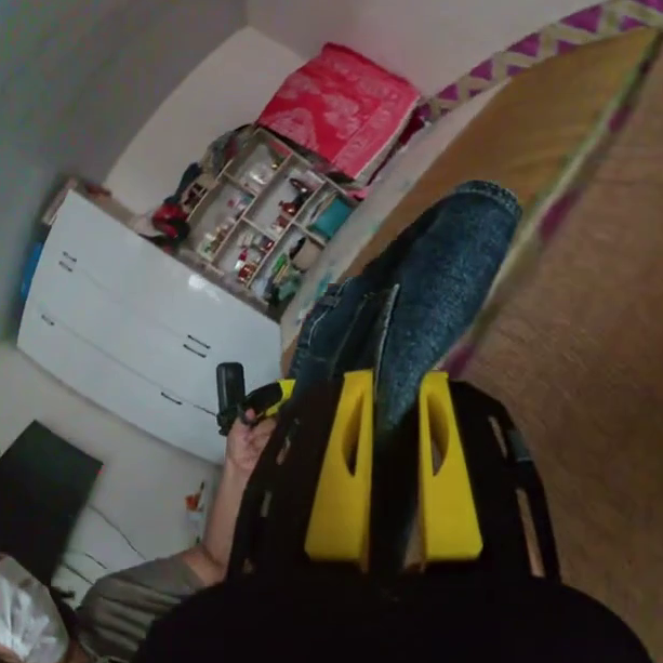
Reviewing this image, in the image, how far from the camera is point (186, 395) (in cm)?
233.1

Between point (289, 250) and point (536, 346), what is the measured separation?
2.68 m

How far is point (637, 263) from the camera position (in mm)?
239

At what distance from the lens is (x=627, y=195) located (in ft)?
0.95

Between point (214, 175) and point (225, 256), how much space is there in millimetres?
711

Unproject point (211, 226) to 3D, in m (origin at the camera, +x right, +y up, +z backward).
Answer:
(-1.085, 0.929, -2.622)

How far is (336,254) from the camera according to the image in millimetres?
1918

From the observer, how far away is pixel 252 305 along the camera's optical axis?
2469 millimetres

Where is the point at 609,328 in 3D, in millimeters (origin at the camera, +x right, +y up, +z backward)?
(295, 13, -242)

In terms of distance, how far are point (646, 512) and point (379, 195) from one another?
2.10 m

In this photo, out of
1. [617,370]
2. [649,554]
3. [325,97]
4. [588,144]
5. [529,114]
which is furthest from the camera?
[325,97]

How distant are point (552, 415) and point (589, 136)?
613 millimetres

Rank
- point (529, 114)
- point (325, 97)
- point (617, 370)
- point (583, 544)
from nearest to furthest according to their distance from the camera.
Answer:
point (583, 544) → point (617, 370) → point (529, 114) → point (325, 97)

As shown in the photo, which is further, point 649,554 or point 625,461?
point 625,461

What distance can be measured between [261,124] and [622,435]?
2833mm

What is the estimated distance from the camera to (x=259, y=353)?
2.38 m

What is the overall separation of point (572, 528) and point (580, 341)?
0.672ft

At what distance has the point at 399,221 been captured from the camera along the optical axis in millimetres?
1144

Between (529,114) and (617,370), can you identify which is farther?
(529,114)

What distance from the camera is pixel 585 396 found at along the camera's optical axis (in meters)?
0.23

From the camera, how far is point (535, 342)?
326 mm

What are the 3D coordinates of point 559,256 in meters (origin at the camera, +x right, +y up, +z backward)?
(0.322, 0.120, -0.359)

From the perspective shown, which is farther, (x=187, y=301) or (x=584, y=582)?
(x=187, y=301)
